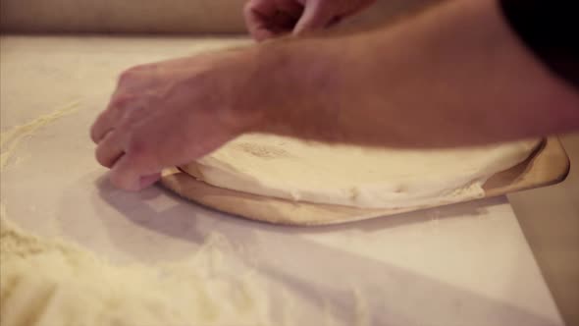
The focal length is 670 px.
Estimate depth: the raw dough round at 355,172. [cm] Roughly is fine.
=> The depth is 57 cm.
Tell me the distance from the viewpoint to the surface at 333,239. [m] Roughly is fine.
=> Its depth is about 0.53 m.
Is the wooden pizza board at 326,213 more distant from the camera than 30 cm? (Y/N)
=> Y
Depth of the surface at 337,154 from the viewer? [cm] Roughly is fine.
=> Roughly 60 cm from the viewpoint.
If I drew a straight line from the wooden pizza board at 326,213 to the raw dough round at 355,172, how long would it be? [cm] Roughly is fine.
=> Best guess: 5 cm.
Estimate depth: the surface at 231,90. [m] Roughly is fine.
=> It's 0.45 m away.
